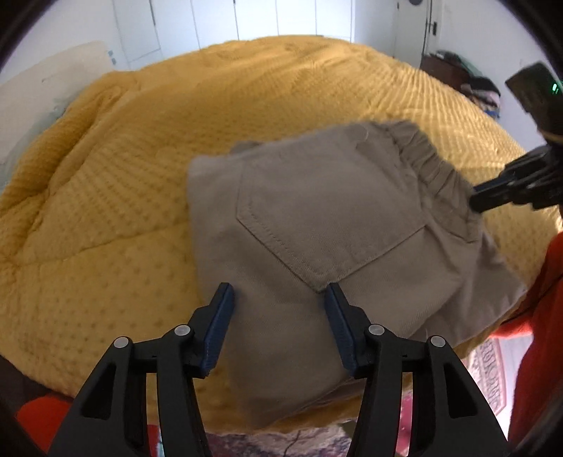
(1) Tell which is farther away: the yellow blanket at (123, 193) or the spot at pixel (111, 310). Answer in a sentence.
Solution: Between the yellow blanket at (123, 193) and the spot at pixel (111, 310), the greater distance from the camera belongs to the yellow blanket at (123, 193).
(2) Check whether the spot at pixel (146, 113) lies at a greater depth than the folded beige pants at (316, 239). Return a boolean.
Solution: true
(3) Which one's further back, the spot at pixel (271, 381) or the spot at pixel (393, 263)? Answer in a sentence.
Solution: Of the spot at pixel (271, 381) and the spot at pixel (393, 263), the one farther from the camera is the spot at pixel (393, 263).
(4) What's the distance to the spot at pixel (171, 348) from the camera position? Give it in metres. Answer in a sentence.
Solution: From the viewpoint of this photo, the spot at pixel (171, 348) is 0.060m away.
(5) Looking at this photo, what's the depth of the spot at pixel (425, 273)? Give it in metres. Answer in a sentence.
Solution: Relative to the camera, the spot at pixel (425, 273) sits at a depth of 0.124m.
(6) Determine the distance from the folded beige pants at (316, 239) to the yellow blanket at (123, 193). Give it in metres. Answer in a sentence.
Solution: A straight line from the folded beige pants at (316, 239) to the yellow blanket at (123, 193) would be 0.280m long.
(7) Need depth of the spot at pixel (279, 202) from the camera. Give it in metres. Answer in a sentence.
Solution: The depth of the spot at pixel (279, 202) is 0.145m.
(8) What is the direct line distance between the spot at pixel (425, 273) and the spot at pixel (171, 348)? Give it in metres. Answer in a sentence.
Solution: In the real scene, the spot at pixel (425, 273) and the spot at pixel (171, 348) are separated by 0.154m, point to point.
